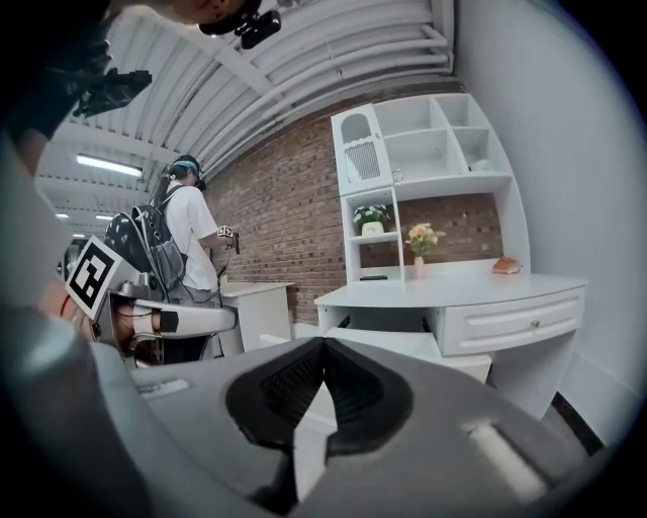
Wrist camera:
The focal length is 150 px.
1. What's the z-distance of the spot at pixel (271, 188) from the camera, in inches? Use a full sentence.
The spot at pixel (271, 188) is at a depth of 59.0in.
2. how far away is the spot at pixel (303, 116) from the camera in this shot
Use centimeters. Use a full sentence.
The camera sees the spot at pixel (303, 116) at a depth of 137.2cm.
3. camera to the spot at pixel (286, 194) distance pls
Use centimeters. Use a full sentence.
In this image, the depth of the spot at pixel (286, 194) is roughly 140.9cm.
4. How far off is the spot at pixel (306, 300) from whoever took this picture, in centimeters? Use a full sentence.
From the lens, the spot at pixel (306, 300) is about 129.7cm away.
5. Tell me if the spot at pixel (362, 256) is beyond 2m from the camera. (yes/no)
No.
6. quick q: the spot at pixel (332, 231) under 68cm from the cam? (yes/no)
No.
